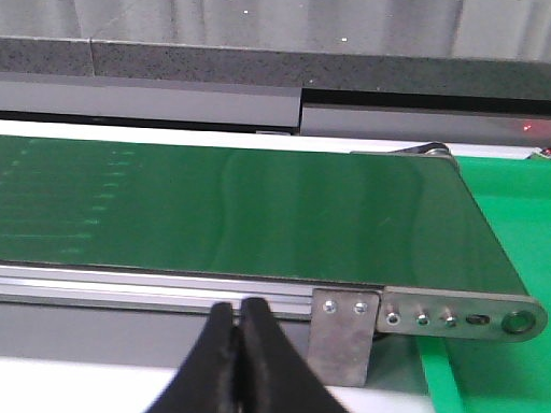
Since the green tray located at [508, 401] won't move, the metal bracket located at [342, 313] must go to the right in the image to meet it.
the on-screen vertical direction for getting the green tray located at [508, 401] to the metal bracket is up
